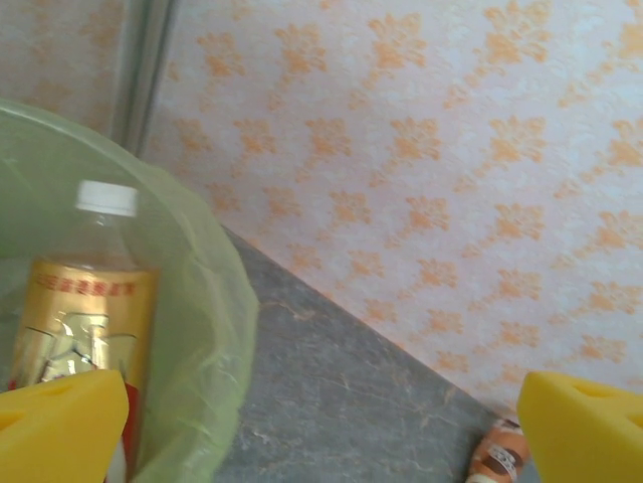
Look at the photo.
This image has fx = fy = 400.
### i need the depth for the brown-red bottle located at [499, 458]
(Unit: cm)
Maybe 54.4 cm.

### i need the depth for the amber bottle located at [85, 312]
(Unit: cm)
Maybe 20.0 cm.

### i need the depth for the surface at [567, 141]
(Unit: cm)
Maybe 35.0 cm.

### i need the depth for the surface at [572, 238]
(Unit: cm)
Maybe 40.9 cm.

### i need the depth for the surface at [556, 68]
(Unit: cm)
Maybe 31.8 cm.

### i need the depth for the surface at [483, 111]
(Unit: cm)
Maybe 36.0 cm.

